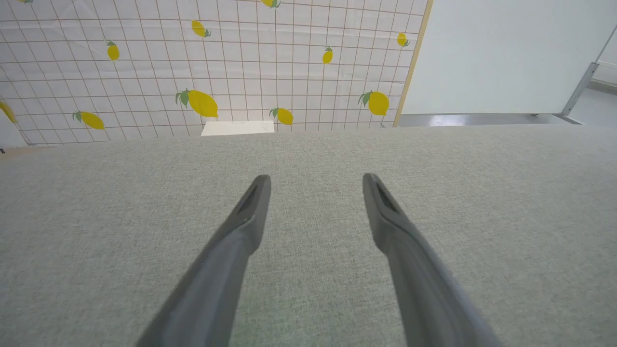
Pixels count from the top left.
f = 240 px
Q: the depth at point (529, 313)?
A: about 125mm
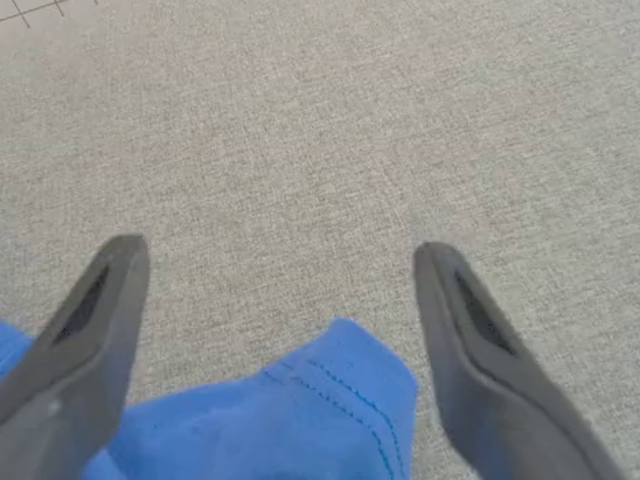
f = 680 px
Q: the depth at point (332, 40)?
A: about 294mm
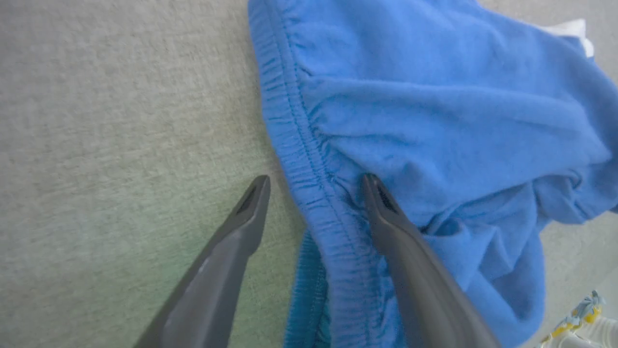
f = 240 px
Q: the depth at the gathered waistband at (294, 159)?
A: about 109mm
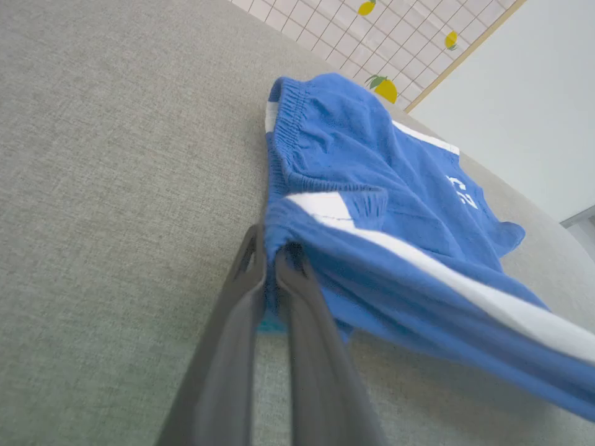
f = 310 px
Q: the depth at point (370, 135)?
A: about 253mm
